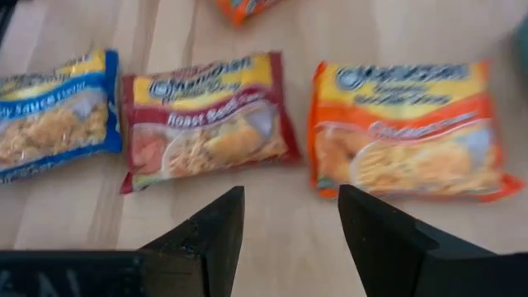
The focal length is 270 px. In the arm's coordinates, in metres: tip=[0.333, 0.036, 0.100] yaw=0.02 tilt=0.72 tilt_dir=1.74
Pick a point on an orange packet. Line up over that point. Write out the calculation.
Orange packet: at (404, 141)
Where the gripper would land: (296, 220)
Offset right in the image ≈ 0.081 m
Offset up in the image ≈ 0.051 m
Image right, in the arm's axes = (cos(yaw), sin(yaw)) = (cos(0.02), sin(0.02)) = (1.000, 0.020)
Image up, in the arm's axes = (-sin(yaw), cos(yaw)) = (-0.020, 1.000)
Move = offset right × image right + offset up × image up = 0.081 × (1.000, 0.020) + 0.051 × (-0.020, 1.000) = (0.080, 0.053) m
Goal = tip + move = (0.333, 0.036) + (0.080, 0.053) = (0.413, 0.089) m
Length of the move = √(0.080² + 0.053²) = 0.096 m
Lined up to begin with (within 0.02 m)? 0.096 ≥ 0.02, so no
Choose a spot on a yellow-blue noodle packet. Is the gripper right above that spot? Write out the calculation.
Yellow-blue noodle packet: at (59, 124)
Where the gripper would land: (296, 220)
Offset right in the image ≈ -0.187 m
Offset up in the image ≈ 0.073 m
Image right, in the arm's axes = (cos(yaw), sin(yaw)) = (cos(0.02), sin(0.02)) = (1.000, 0.020)
Image up, in the arm's axes = (-sin(yaw), cos(yaw)) = (-0.020, 1.000)
Move = offset right × image right + offset up × image up = -0.187 × (1.000, 0.020) + 0.073 × (-0.020, 1.000) = (-0.188, 0.069) m
Goal = tip + move = (0.333, 0.036) + (-0.188, 0.069) = (0.145, 0.105) m
Length of the move = √((-0.188)² + 0.069²) = 0.200 m
Lined up (within 0.02 m)? 0.200 ≥ 0.02, so no
